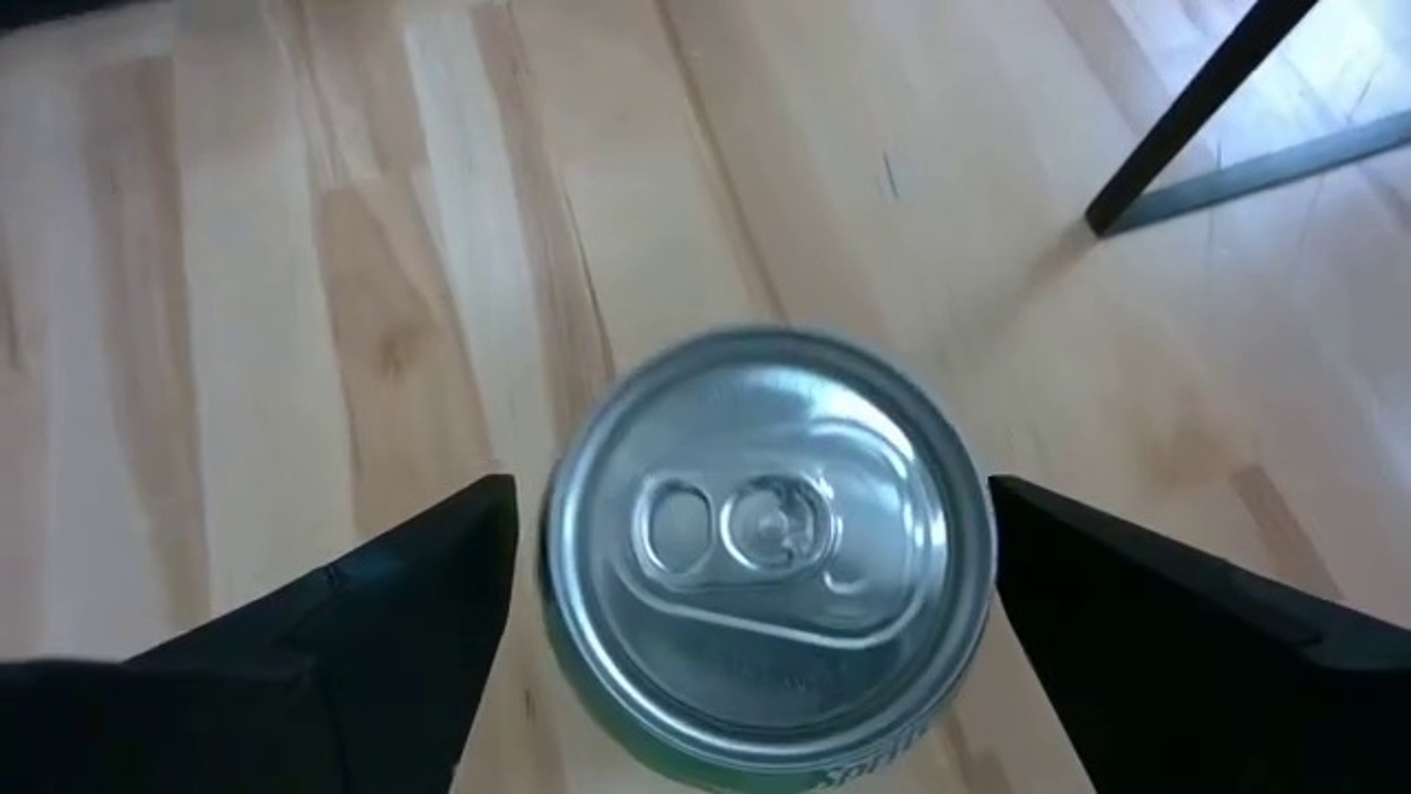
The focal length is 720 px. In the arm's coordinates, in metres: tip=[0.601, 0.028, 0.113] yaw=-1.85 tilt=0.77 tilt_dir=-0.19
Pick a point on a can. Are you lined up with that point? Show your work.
Can: pixel (766, 539)
Going straight down, the gripper lands at: (770, 513)
Offset right in the image ≈ -0.001 m
Offset up in the image ≈ -0.004 m
Image right, in the arm's axes = (cos(yaw), sin(yaw)) = (cos(-1.85), sin(-1.85)) = (-0.276, -0.961)
Image up, in the arm's axes = (-sin(yaw), cos(yaw)) = (0.961, -0.276)
Move = offset right · image right + offset up · image up = -0.001 · (-0.276, -0.961) + (-0.004) · (0.961, -0.276) = (-0.004, 0.002) m
Target = tip + move = (0.601, 0.028) + (-0.004, 0.002) = (0.597, 0.030) m
Distance to move = √((-0.004)² + 0.002²) = 0.004 m
Lined up (within 0.02 m)? 0.004 < 0.02, so yes
